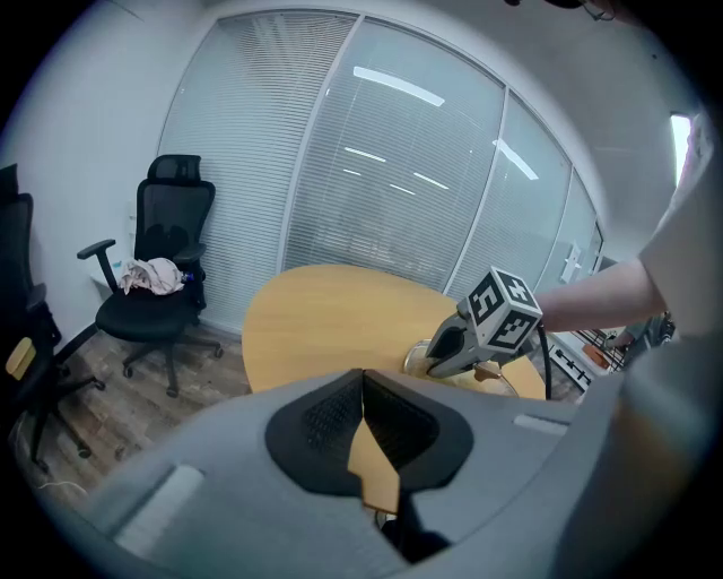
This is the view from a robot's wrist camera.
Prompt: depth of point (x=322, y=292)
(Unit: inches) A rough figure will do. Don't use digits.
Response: Twenty-one inches

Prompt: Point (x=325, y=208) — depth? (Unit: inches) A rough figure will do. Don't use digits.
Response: Thirty-four inches

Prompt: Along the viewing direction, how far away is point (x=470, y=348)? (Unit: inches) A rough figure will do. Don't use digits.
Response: Eight inches

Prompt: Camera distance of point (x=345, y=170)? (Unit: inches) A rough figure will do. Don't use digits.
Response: Thirty-one inches

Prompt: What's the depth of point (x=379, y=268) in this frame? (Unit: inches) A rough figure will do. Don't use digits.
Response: Forty-one inches

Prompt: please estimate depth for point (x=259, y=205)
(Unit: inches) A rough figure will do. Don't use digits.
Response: Thirty-two inches

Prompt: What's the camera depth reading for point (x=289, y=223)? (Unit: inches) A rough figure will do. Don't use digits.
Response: Thirty-four inches

